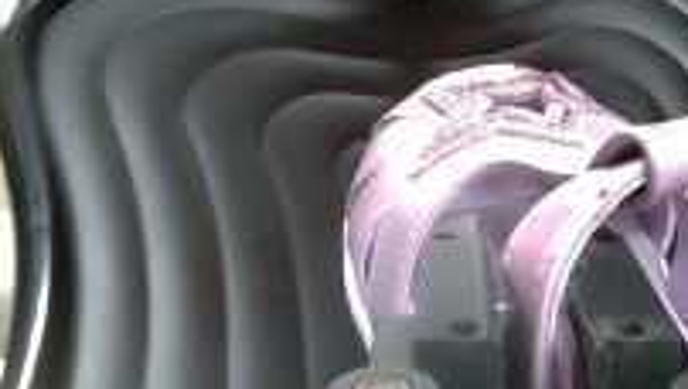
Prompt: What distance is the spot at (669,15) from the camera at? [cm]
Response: That's 28.7 cm.

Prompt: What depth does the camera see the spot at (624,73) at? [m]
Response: It's 0.268 m away.

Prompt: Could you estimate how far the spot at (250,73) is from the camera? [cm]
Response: About 25.3 cm from the camera.

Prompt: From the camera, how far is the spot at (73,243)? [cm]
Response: 20.3 cm, roughly.

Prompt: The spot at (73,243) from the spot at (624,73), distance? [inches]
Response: Somewhere around 7.7 in.

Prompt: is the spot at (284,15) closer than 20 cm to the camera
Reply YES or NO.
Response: NO

